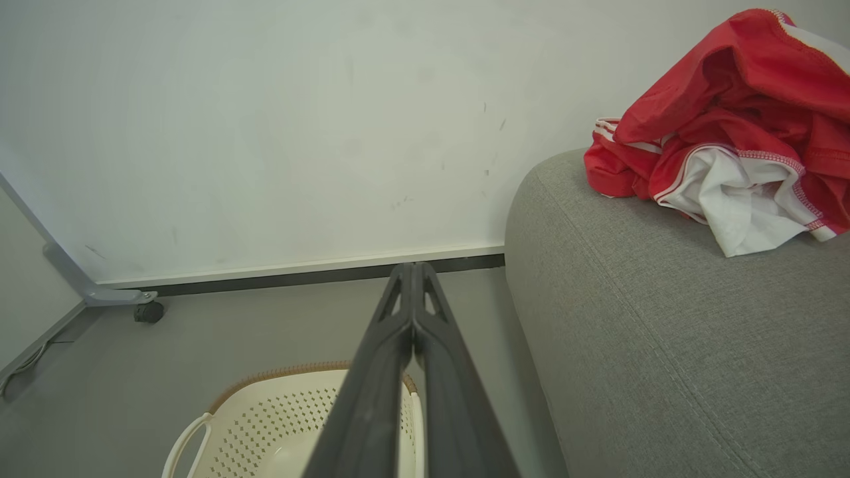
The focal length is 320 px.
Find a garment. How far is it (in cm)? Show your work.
Pixel: (724, 147)
Opposite edges: (717, 26), (717, 241)
Apparent span = 241 − 26 = 215 px
Real span ≈ 16.3 cm
Depth = focal length × real span ÷ apparent span = 320 × 16.3 ÷ 215 = 24.3 cm
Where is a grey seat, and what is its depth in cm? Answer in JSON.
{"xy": [688, 340], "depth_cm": 22.2}
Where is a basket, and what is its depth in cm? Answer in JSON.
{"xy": [263, 419], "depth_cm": 50.0}
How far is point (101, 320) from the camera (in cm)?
83.2
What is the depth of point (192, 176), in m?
0.678
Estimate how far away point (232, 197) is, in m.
0.705
